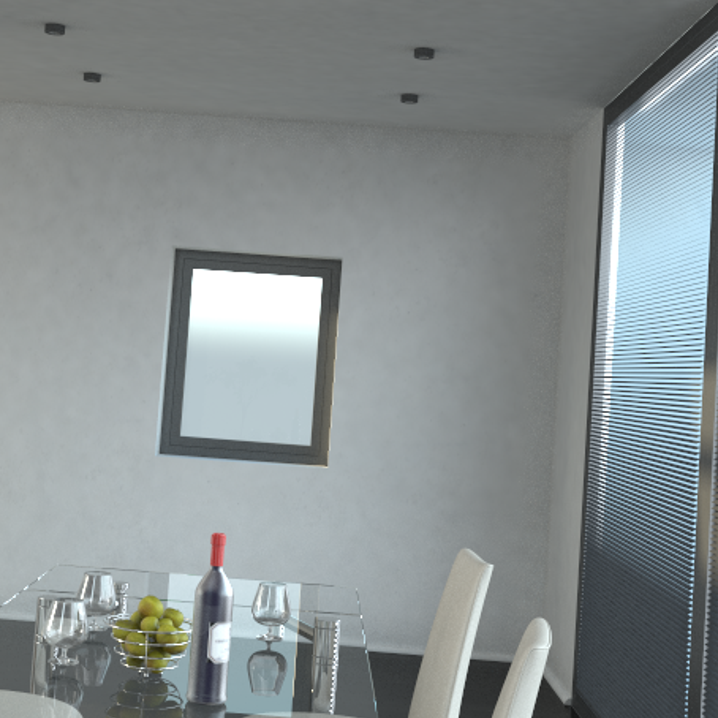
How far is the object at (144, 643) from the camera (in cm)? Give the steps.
Edges: (112, 635), (189, 635)
Real size ≈ 16.1 cm
Size in pixels = 189 − 112 = 77 px
Focal length ≈ 1400 px
Distance from the camera = focal length × real size ÷ size in pixels = 1400 × 16.1 ÷ 77 = 292.7 cm
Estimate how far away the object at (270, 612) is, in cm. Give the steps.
Edges: (266, 581), (274, 641)
Real size ≈ 15.0 cm
Size in pixels = √((274 − 266)² + (641 − 581)²) = 61 px
Distance from the camera = focal length × real size ÷ size in pixels = 1400 × 15.0 ÷ 61 = 344.3 cm
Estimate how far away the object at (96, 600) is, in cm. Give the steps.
Edges: (99, 570), (99, 629)
Real size ≈ 14.4 cm
Size in pixels = 629 − 570 = 59 px
Distance from the camera = focal length × real size ÷ size in pixels = 1400 × 14.4 ÷ 59 = 341.7 cm
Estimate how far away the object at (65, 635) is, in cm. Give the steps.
Edges: (62, 595), (62, 666)
Real size ≈ 15.2 cm
Size in pixels = 666 − 595 = 71 px
Distance from the camera = focal length × real size ÷ size in pixels = 1400 × 15.2 ÷ 71 = 299.7 cm
